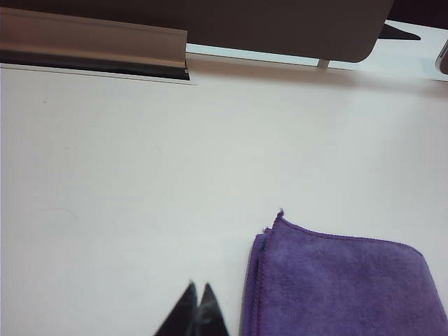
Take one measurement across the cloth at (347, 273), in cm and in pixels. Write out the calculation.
Real span: about 15.0 cm
Endpoints: (247, 273), (430, 273)
Apparent span = 430 - 247 = 183 px
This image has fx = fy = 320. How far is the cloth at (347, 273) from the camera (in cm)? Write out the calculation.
Depth = focal length * real span / apparent span = 320 * 15.0 / 183 = 26.2 cm
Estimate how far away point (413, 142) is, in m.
0.502
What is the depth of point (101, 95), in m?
0.450
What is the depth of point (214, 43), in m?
0.631
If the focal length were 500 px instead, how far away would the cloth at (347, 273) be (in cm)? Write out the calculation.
Depth = focal length * real span / apparent span = 500 * 15.0 / 183 = 41.0 cm
